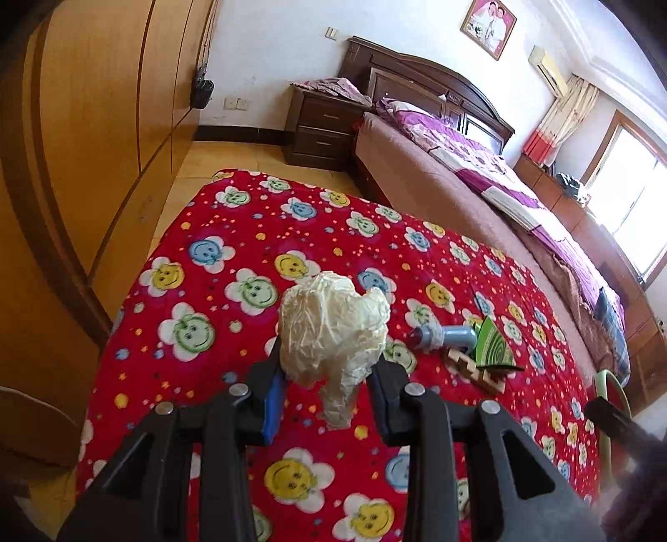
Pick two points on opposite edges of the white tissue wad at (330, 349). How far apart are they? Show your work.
Real size ~ 3.6 cm
Edges: (278, 330), (372, 365)
Size in the image = sqrt((372 - 278)**2 + (365 - 330)**2) = 100 px
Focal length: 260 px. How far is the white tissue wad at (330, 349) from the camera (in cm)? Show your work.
Depth = focal length * real size / size in the image = 260 * 3.6 / 100 = 9.4 cm
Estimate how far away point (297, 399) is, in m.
0.143
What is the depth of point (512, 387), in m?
0.192
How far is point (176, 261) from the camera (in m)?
0.178
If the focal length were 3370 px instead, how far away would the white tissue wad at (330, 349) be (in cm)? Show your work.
Depth = focal length * real size / size in the image = 3370 * 3.6 / 100 = 121.3 cm
